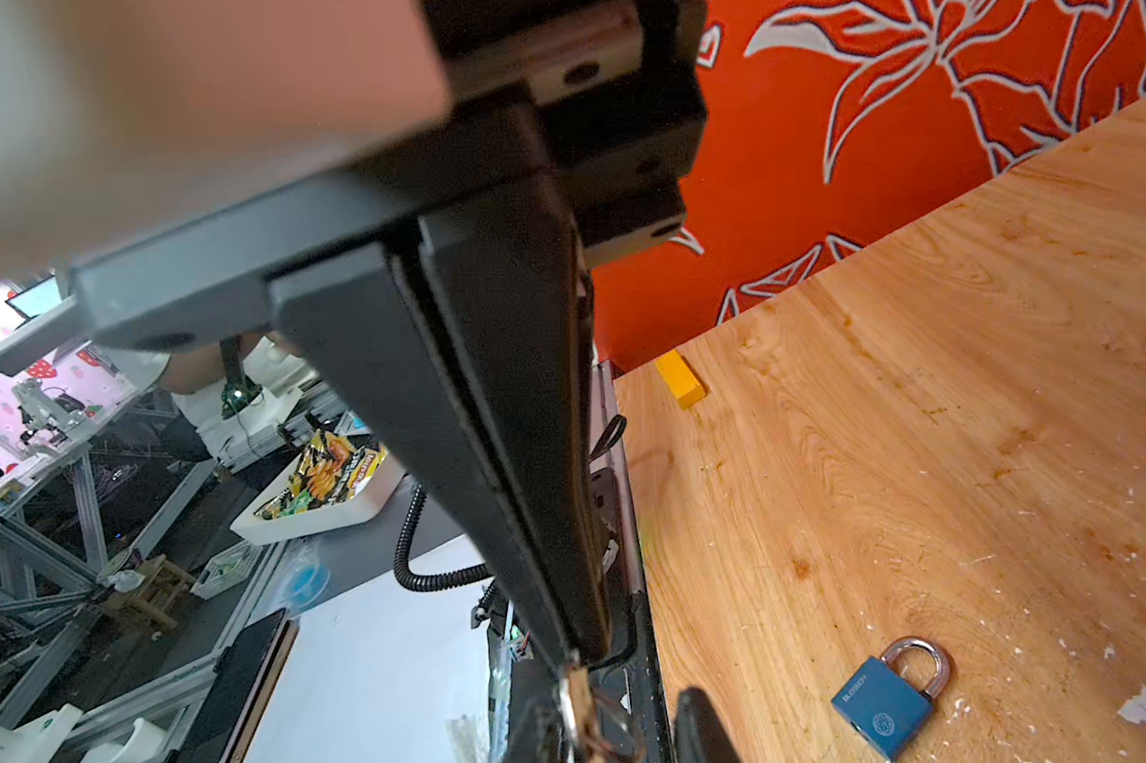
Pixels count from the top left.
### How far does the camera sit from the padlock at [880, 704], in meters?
0.296 m

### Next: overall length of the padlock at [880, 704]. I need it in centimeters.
6.6 cm

